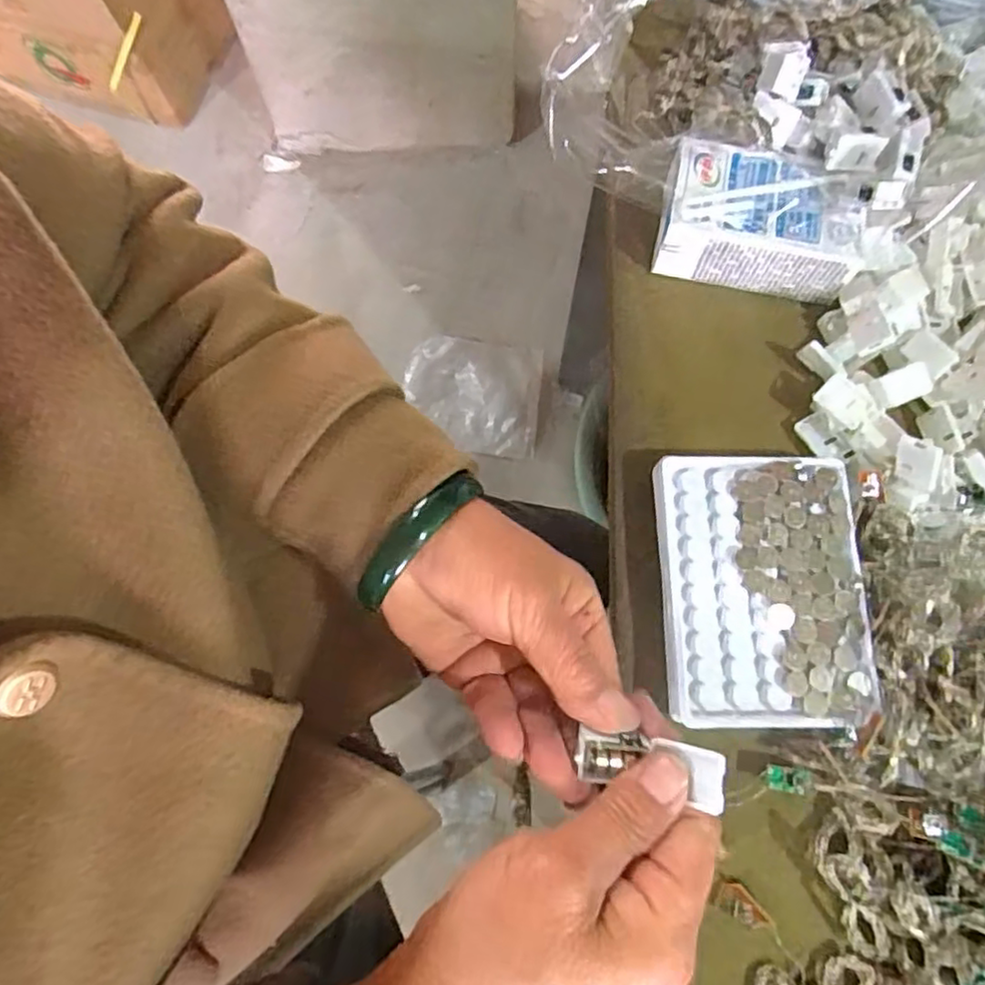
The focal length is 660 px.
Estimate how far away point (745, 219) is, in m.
0.35
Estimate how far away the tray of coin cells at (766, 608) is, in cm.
32.0
